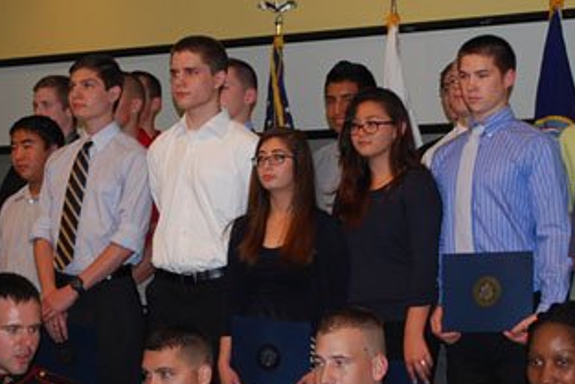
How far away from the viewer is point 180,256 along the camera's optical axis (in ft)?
16.6

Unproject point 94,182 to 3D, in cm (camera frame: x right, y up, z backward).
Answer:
(-73, 3, -547)

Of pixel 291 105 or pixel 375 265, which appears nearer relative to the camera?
pixel 375 265

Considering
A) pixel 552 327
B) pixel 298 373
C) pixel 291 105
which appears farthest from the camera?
pixel 291 105

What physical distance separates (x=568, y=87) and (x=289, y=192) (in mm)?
1772

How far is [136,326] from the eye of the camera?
5376 mm

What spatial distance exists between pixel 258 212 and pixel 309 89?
8.06 ft

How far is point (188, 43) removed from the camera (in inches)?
202

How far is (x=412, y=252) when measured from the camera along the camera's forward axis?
460cm

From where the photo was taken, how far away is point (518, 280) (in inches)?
173

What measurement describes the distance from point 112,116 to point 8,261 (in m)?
0.86

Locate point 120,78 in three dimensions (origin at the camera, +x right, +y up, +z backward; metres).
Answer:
(-0.64, 0.44, -5.57)

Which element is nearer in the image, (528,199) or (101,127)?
(528,199)

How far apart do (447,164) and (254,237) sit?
2.26ft

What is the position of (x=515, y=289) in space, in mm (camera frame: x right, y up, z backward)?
(686, -293, -4390)

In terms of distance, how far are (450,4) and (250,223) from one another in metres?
2.37

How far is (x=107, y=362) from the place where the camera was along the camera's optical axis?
532cm

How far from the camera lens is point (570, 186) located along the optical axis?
192 inches

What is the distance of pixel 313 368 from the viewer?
4529mm

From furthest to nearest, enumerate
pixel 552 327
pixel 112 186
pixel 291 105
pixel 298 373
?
pixel 291 105, pixel 112 186, pixel 298 373, pixel 552 327

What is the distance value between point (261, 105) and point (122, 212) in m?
1.94

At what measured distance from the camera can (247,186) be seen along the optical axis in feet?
16.7
